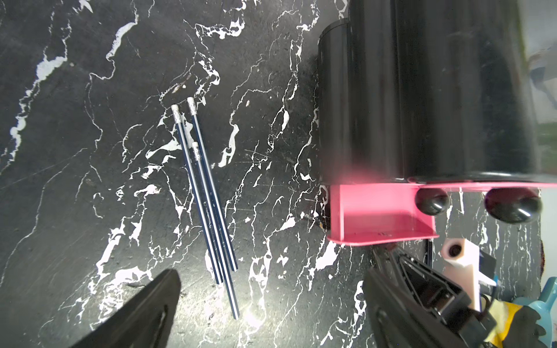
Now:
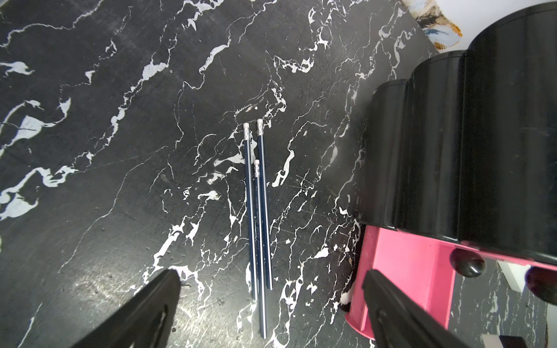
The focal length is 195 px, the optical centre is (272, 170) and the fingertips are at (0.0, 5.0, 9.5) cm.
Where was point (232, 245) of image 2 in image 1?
[184, 236]
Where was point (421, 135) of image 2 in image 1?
[362, 76]
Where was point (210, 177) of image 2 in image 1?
[144, 171]
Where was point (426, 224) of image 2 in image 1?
[376, 170]
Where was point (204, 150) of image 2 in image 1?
[131, 144]
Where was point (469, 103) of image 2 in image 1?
[401, 26]
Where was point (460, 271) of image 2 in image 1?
[424, 211]
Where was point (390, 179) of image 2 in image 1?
[344, 133]
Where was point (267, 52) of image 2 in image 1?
[185, 22]
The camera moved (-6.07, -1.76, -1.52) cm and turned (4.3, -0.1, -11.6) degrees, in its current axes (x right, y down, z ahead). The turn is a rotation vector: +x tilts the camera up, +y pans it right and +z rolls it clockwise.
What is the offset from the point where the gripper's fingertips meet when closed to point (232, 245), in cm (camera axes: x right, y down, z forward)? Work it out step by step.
Match in image 1: (184, 236)
Lens distortion: small
With the camera's turn undone = (184, 236) rotated by (-4.3, 0.1, 11.6) degrees = (169, 233)
Disparity in x = 169 - 232 = -63 px
Pixels from centre = 169 - 272 = -103 px
Depth = (focal length · move right - pixels from centre · move ahead) / disparity = (195 · (-6.07) - (-103) · (-1.52)) / (-63) = (-1183.65 - 156.56) / (-63) = -1340.21 / (-63) = 21.3 cm
Right of the camera ≈ -4.4 cm
Down from the camera ≈ 7.7 cm
From the fingertips = (right, down, depth) - fingertips = (-4.4, 7.7, 21.3) - (0.0, 5.0, 9.5) = (-4.4, 2.7, 11.8) cm
Is that point where the fingertips would close? no
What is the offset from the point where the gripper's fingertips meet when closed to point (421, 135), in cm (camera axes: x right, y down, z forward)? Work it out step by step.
Match in image 1: (362, 76)
Lens distortion: small
With the camera's turn undone = (362, 76) rotated by (-4.3, 0.1, 11.6) degrees = (375, 112)
Disparity in x = 375 - 421 = -46 px
Pixels from centre = 375 - 272 = 103 px
Depth = (focal length · move right - pixels from centre · move ahead) / disparity = (195 · (-6.07) - 103 · (-1.52)) / (-46) = (-1183.65 - (-156.56)) / (-46) = -1027.09 / (-46) = 22.3 cm
Right of the camera ≈ 17.1 cm
Down from the camera ≈ -3.8 cm
From the fingertips = (right, down, depth) - fingertips = (17.1, -3.8, 22.3) - (0.0, 5.0, 9.5) = (17.1, -8.8, 12.8) cm
Is that point where the fingertips would close? no
